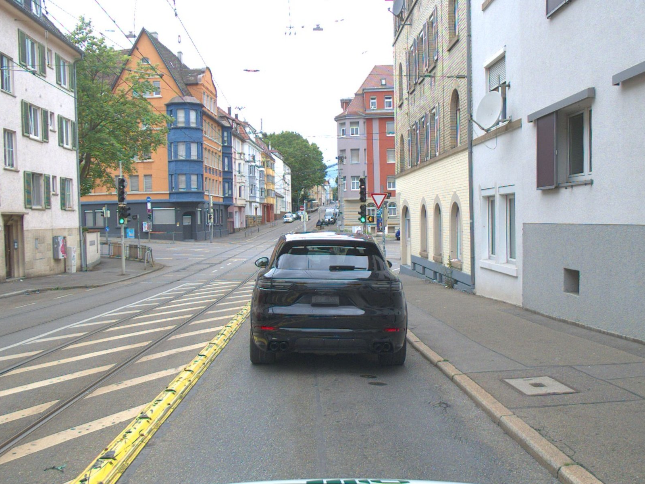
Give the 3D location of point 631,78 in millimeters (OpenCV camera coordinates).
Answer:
(4137, -2091, 8688)

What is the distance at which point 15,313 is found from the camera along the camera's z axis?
52.0 ft

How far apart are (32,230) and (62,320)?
53.2 feet

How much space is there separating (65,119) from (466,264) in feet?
76.5

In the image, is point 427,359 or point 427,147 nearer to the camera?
point 427,359

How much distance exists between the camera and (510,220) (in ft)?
49.8

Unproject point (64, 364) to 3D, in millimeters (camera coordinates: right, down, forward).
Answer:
(-3368, 1524, 8528)

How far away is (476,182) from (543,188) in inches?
217

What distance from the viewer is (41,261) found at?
29322mm

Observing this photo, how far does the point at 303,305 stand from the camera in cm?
745

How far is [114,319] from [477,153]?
32.3 feet

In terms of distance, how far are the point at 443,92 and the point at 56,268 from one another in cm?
2013

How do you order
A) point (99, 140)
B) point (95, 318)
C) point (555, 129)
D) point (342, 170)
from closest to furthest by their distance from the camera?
point (555, 129), point (95, 318), point (99, 140), point (342, 170)

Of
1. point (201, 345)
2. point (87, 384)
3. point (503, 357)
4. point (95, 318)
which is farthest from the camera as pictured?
point (95, 318)

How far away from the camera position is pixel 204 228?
76.7 m

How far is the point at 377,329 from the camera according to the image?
746 cm

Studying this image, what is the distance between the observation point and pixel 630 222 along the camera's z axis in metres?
8.86

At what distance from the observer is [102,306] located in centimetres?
1668

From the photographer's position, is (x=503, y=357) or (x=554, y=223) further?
(x=554, y=223)

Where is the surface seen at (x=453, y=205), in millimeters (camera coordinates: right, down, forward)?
(4061, -1095, 20185)

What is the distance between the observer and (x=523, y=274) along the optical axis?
13.7 meters

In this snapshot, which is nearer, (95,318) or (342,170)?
(95,318)

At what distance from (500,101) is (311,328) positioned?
850cm
